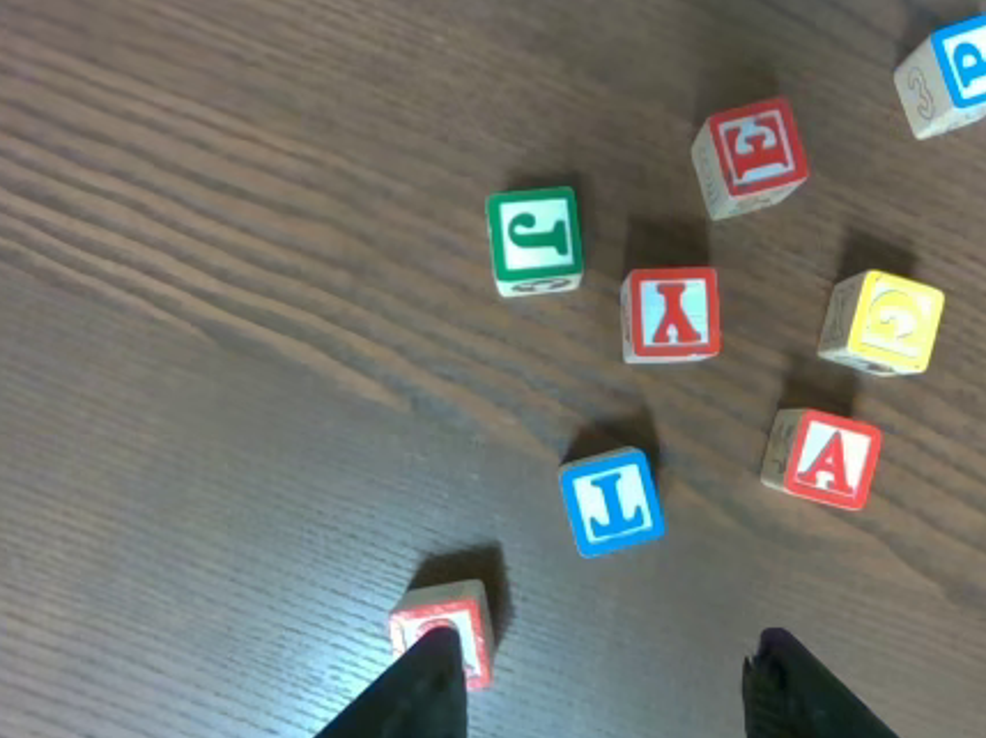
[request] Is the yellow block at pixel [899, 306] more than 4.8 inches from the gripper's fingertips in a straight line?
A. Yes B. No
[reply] A
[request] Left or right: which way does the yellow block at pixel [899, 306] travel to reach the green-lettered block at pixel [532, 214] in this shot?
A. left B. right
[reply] A
